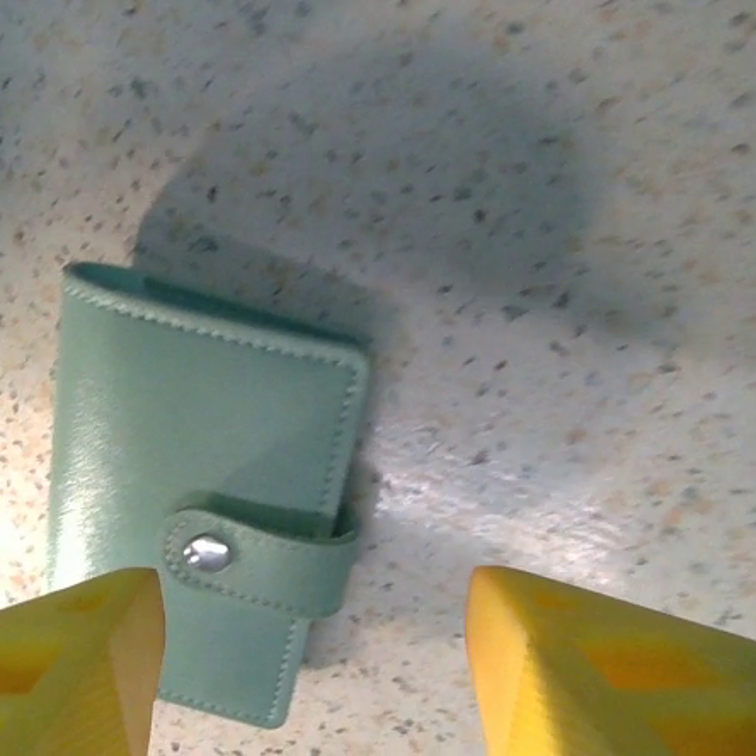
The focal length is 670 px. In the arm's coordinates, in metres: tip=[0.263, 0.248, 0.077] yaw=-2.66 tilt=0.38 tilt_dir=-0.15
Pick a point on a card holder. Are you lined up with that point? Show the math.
Card holder: pixel (208, 414)
Spot straight below the gripper: (400, 438)
Error right in the picture ≈ -0.037 m
Error up in the picture ≈ 0.009 m
Picture right, in the arm's axes = (cos(yaw), sin(yaw)) = (cos(-2.66), sin(-2.66)) = (-0.886, -0.463)
Picture up, in the arm's axes = (-sin(yaw), cos(yaw)) = (0.463, -0.886)
Move = error right × picture right + error up × picture up = -0.037 × (-0.886, -0.463) + 0.009 × (0.463, -0.886) = (0.037, 0.009) m
Target = tip + move = (0.263, 0.248) + (0.037, 0.009) = (0.300, 0.257) m
Distance to move = √(0.037² + 0.009²) = 0.038 m
Lined up (within 0.02 m)? 0.038 ≥ 0.02, so no
